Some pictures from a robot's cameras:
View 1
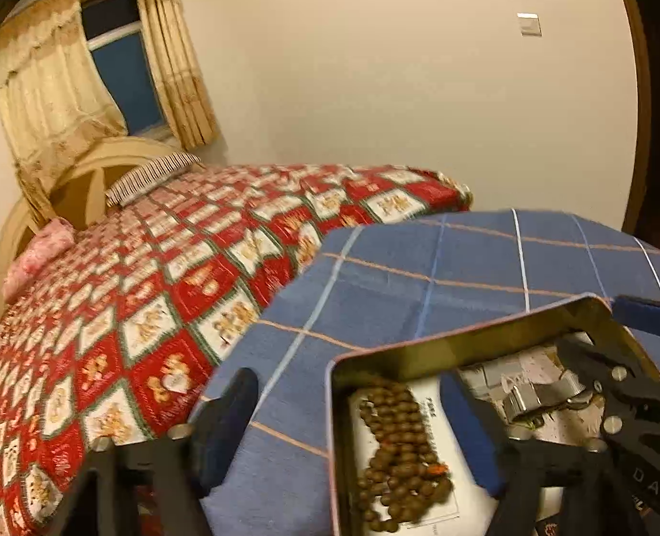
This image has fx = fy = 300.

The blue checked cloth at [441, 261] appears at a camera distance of 285 millimetres.
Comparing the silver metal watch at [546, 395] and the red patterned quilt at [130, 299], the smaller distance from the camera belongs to the silver metal watch.
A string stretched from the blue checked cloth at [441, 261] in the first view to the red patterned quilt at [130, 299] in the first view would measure 436 millimetres.
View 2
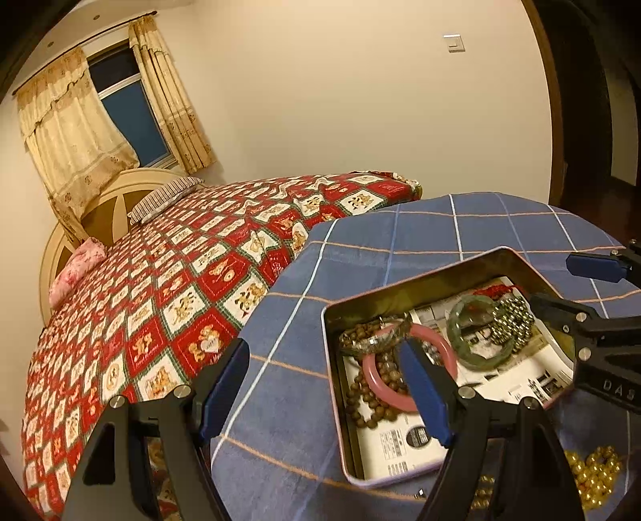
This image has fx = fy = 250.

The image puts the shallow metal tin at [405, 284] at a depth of 212 millimetres.
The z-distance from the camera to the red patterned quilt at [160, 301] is 398 millimetres.
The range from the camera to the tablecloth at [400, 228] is 343 millimetres.
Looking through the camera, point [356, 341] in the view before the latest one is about 233 millimetres away.
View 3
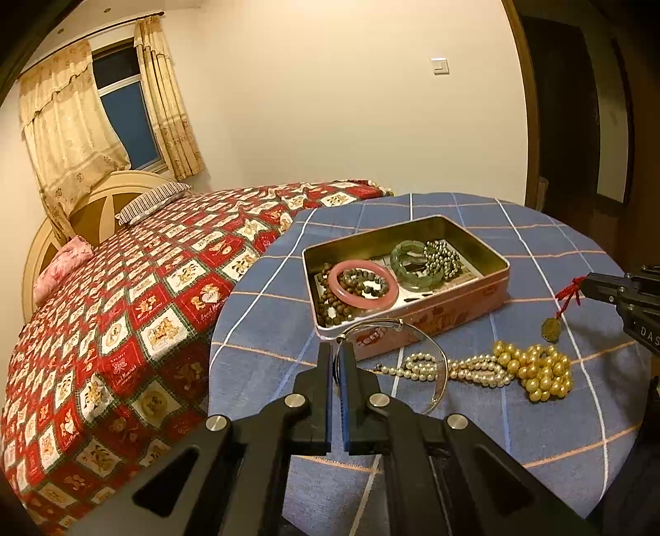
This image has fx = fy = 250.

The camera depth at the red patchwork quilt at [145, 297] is 401 millimetres.
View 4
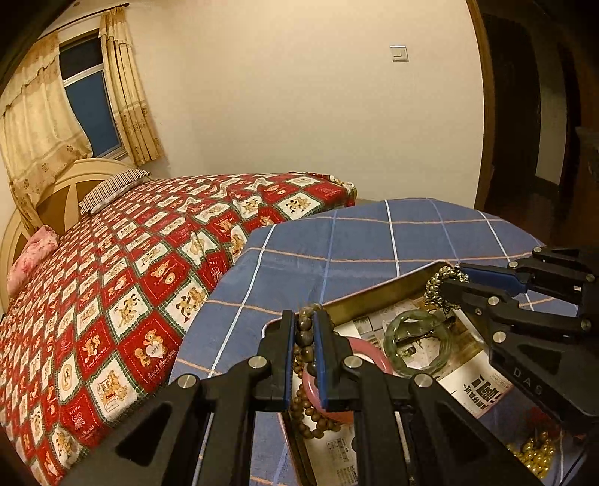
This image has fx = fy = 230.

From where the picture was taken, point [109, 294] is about 329 millimetres away.
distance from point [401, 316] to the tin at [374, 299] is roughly 37 millimetres
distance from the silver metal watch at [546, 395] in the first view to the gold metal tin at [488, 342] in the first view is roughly 55 millimetres
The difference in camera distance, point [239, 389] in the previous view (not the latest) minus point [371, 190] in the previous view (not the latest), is -455 millimetres.
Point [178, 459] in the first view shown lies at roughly 58 millimetres from the camera.
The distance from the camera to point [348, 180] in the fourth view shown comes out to 1485 millimetres.
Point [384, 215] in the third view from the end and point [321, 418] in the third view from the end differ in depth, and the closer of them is point [321, 418] in the third view from the end.
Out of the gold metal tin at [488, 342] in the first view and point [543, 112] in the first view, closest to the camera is the gold metal tin at [488, 342] in the first view.
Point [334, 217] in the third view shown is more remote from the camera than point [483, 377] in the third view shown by 294 millimetres.
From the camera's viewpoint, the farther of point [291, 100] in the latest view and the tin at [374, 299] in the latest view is point [291, 100] in the latest view.
